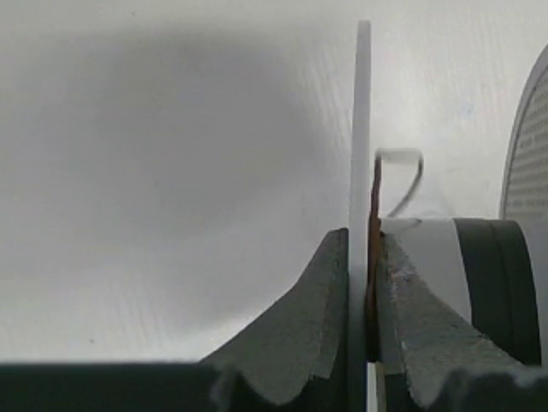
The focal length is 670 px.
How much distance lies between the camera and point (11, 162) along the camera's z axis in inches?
12.64

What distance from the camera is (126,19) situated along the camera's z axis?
1.070ft

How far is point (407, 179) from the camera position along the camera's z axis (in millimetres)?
381

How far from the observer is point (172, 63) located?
335mm

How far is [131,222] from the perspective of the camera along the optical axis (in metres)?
0.34

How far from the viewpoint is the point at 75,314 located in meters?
0.34

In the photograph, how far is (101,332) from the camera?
1.128 ft

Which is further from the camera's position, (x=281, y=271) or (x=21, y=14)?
(x=281, y=271)

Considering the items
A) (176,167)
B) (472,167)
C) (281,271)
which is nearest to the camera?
(176,167)

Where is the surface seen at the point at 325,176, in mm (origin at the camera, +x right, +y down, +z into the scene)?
(29, -16, 366)

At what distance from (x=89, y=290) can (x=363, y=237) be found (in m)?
0.24

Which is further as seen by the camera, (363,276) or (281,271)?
(281,271)

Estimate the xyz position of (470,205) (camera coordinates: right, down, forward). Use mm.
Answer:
(120, 0, 396)

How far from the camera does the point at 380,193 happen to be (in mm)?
377

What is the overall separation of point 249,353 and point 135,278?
0.27m

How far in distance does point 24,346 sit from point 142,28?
16.0 cm

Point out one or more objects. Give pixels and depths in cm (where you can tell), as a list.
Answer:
- thin reddish-brown strand (378, 237)
- hub (497, 283): 16.9 cm
